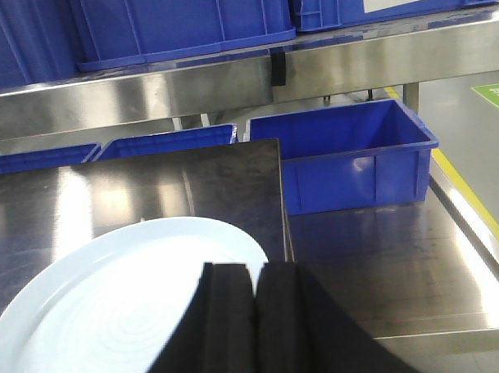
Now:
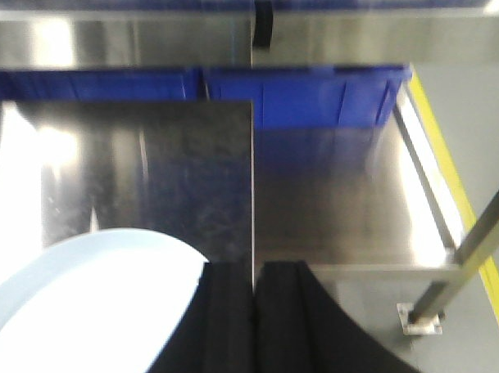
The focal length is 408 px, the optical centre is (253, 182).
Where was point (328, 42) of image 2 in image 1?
[339, 72]
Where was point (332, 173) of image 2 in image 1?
[378, 247]
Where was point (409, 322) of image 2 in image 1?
out of view
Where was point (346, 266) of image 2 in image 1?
[408, 334]
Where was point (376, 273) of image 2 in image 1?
[445, 341]
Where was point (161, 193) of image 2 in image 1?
[195, 204]
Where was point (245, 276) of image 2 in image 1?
on the gripper
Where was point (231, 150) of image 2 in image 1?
[259, 169]
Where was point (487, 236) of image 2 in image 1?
out of view
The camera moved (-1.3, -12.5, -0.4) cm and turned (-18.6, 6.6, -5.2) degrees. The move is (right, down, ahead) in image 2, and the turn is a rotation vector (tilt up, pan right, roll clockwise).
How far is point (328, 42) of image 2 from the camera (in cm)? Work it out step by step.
In image 1: (339, 72)
Lens distortion: small
Corrected for the turn = (339, 72) rotated by (18.6, -6.6, 5.2) degrees = (317, -78)
Parallax in y = -78 - 42 = -120 px
Pixels from centre = -78 - 182 = -260 px
Depth = (focal length * move down - pixels from centre * move ahead) / parallax = (408 * (-12.5) - (-260) * (-0.4)) / (-120) = (-5100 - 104) / (-120) = -5204 / (-120) = 43.4 cm
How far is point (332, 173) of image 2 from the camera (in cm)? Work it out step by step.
In image 1: (378, 247)
Lens distortion: small
Corrected for the turn = (378, 247) rotated by (18.6, -6.6, 5.2) degrees = (327, 122)
Parallax in y = 122 - 173 = -51 px
Pixels from centre = 122 - 182 = -60 px
Depth = (focal length * move down - pixels from centre * move ahead) / parallax = (408 * (-12.5) - (-60) * (-0.4)) / (-51) = (-5100 - 24) / (-51) = -5124 / (-51) = 100.5 cm
